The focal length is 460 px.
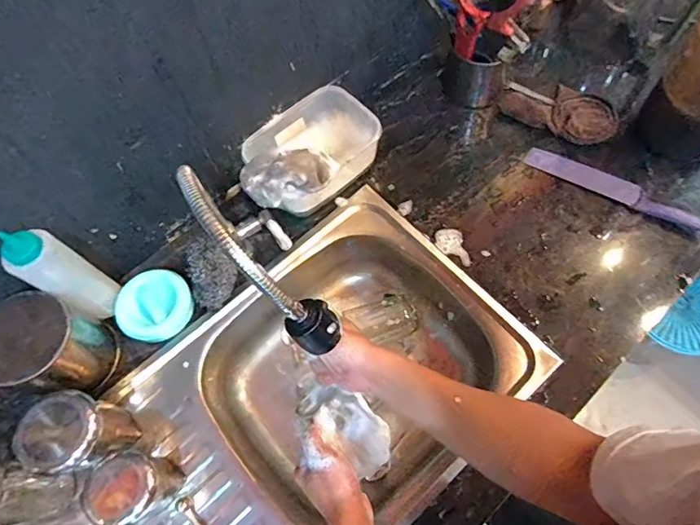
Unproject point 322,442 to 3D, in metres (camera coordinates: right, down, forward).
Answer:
(-0.029, 0.198, 0.507)

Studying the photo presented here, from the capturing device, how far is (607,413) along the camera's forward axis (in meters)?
1.403

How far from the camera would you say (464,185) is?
2.483ft

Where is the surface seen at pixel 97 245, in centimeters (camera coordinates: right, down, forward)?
(-35.0, -2.3, 66.0)

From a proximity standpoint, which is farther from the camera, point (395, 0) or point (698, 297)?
point (698, 297)

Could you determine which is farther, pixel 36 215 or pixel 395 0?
pixel 395 0

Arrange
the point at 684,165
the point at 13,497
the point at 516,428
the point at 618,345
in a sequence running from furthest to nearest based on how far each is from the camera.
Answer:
the point at 684,165 > the point at 618,345 > the point at 13,497 > the point at 516,428

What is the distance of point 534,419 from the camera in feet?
1.388

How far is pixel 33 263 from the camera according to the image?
56.7 cm

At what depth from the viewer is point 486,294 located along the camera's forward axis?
66.9 cm

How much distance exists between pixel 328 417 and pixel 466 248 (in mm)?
335

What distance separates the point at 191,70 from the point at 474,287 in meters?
0.476

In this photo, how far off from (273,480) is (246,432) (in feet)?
0.261

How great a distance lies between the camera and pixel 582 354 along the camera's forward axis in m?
0.629

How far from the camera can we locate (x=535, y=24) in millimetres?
873

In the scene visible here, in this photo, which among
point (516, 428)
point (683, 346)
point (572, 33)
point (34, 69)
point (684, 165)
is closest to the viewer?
point (516, 428)

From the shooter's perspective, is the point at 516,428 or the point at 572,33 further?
the point at 572,33

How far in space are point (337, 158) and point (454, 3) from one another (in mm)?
291

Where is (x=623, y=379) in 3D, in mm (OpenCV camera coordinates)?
(886, 378, 1436)

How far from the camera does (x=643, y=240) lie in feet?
2.270

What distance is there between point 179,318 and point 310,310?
1.008 ft

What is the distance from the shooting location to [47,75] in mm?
487

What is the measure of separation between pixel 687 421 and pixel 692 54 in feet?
4.013
